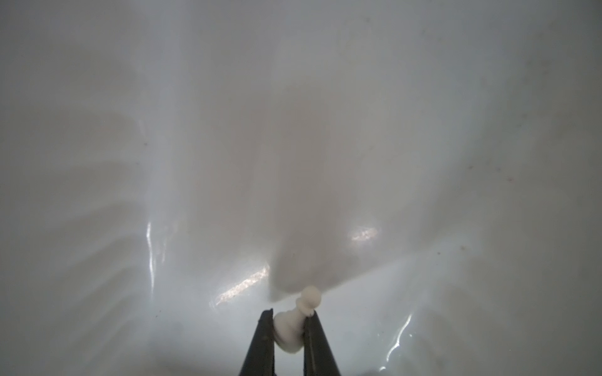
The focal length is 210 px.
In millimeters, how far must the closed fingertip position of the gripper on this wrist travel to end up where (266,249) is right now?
32

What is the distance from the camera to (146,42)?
6.7cm

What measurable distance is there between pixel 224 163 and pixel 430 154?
7.8cm

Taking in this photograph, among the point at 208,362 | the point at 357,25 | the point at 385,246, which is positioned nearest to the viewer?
the point at 357,25

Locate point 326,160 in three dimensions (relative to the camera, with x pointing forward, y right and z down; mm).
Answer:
(81, 14, -15)

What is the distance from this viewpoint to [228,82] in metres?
0.071

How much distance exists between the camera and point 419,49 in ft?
0.219

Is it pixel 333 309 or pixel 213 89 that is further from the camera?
pixel 333 309

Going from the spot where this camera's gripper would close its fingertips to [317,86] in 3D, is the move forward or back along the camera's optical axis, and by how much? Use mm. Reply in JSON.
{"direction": "back", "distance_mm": 23}

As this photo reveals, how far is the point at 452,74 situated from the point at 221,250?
10.8cm

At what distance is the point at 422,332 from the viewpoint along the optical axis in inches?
4.22

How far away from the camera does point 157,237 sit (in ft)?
0.314

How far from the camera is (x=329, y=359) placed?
6.5cm

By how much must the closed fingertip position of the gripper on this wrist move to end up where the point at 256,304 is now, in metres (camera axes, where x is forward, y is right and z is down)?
(0.013, -0.016, -0.002)

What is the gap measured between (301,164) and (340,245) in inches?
1.51

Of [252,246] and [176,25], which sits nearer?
[176,25]

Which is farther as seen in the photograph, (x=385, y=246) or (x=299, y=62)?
(x=385, y=246)

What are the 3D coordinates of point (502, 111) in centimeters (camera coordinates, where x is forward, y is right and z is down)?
(7.1, 7.2, -2.9)

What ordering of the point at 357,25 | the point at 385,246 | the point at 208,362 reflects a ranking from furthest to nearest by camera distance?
1. the point at 208,362
2. the point at 385,246
3. the point at 357,25

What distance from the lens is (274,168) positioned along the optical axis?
0.082 m

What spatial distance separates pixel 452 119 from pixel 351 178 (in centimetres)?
3.8

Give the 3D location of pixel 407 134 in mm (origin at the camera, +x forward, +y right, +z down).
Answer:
(76, 42, -23)

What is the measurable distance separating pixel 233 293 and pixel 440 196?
10.1cm

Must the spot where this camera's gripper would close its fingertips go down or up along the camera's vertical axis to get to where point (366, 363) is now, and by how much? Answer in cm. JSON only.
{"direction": "down", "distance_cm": 3.5}

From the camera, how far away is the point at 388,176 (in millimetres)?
82

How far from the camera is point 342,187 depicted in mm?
84

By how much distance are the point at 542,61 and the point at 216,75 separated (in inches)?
4.05
